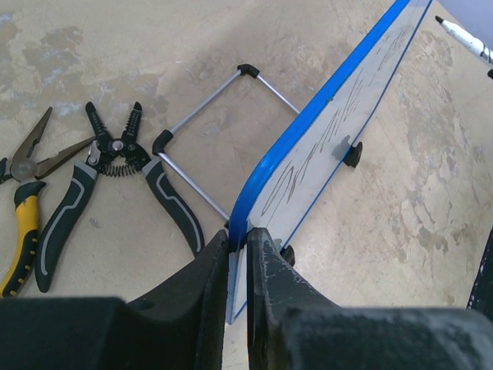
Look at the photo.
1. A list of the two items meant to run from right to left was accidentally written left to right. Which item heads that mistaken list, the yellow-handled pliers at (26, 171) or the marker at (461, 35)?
The yellow-handled pliers
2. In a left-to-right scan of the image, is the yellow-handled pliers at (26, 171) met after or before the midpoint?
Before
